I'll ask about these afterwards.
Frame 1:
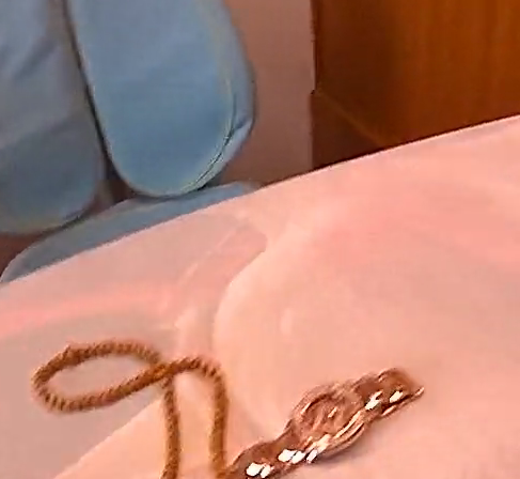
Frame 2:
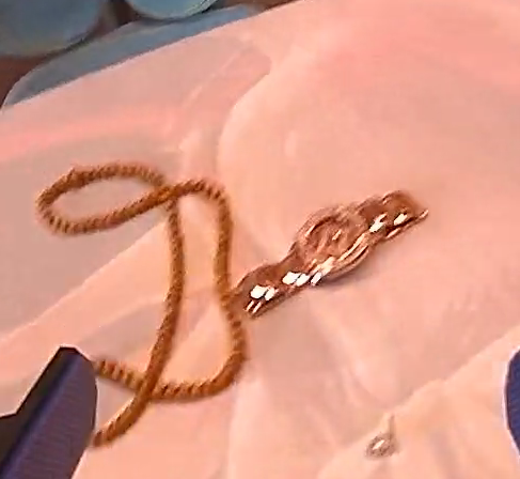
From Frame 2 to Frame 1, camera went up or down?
up
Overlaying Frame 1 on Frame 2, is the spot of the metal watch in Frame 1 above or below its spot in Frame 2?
below
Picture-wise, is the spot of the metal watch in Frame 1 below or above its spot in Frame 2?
below
